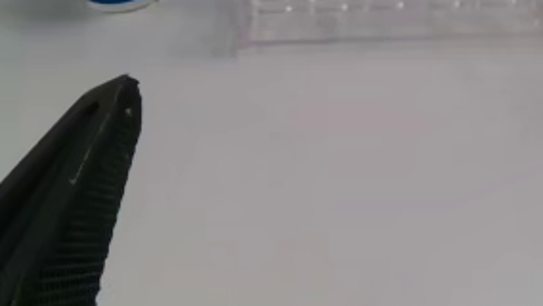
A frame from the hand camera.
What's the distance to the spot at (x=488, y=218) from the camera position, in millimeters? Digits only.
295
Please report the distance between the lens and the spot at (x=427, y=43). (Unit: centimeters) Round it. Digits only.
41
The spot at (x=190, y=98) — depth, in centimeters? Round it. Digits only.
38
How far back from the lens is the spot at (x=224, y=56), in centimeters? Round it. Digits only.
42
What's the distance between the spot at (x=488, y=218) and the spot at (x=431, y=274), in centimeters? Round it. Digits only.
4
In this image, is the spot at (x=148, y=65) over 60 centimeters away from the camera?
Nope
